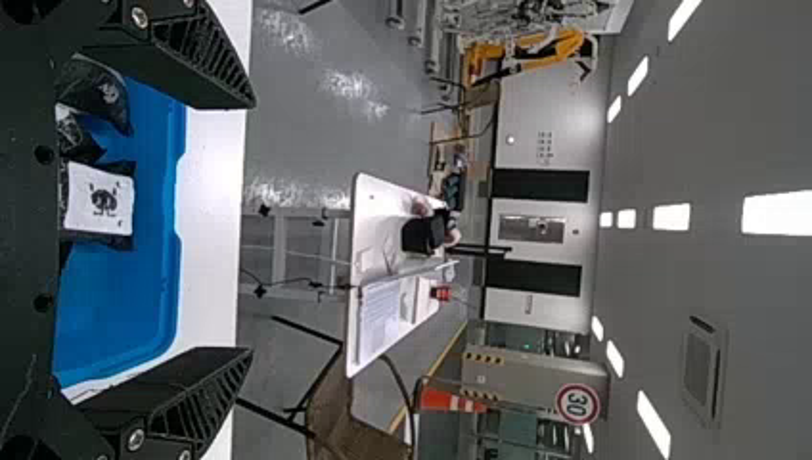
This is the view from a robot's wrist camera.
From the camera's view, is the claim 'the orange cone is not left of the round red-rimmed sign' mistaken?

yes

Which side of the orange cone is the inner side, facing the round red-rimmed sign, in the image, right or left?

right

